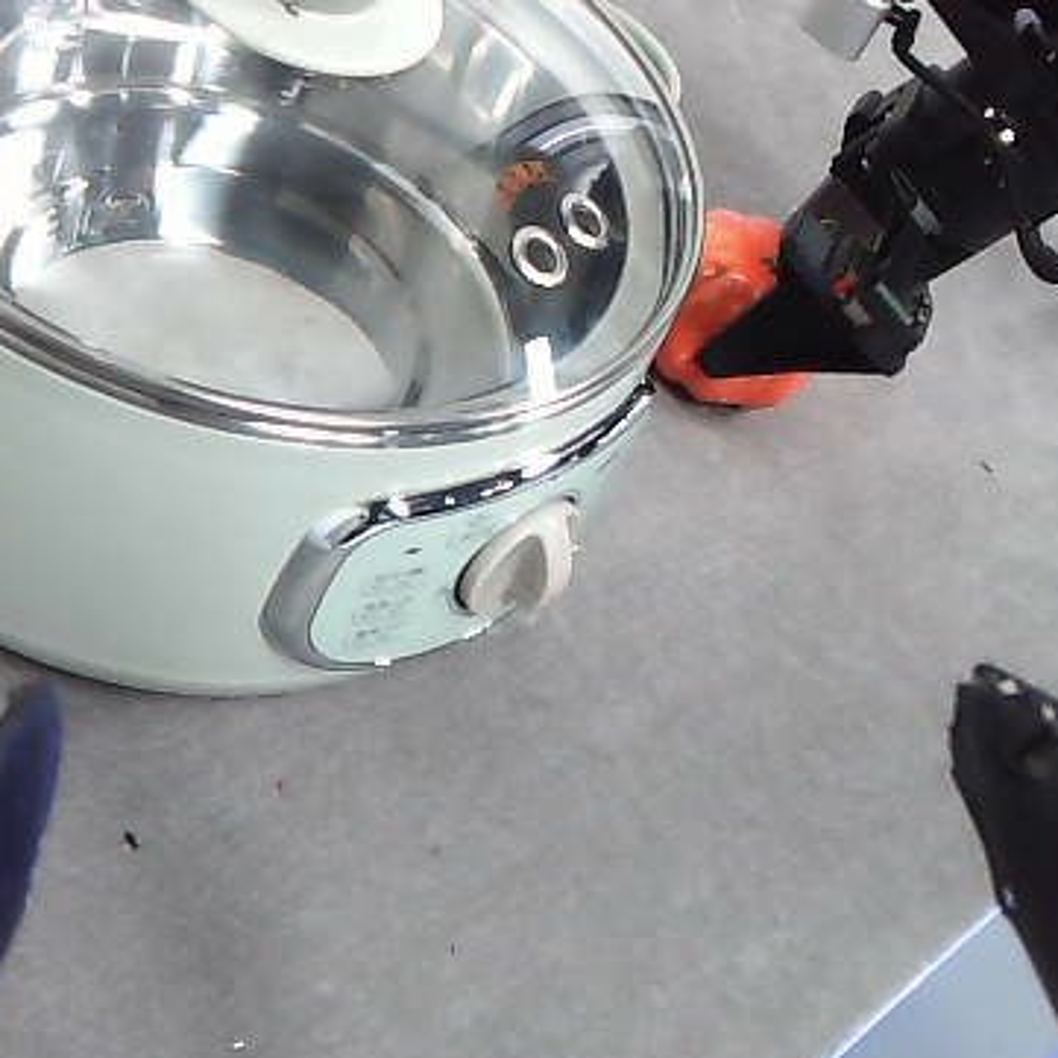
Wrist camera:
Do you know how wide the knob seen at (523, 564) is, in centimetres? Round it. 3 centimeters
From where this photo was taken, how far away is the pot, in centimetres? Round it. 48 centimeters
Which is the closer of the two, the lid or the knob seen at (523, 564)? The knob
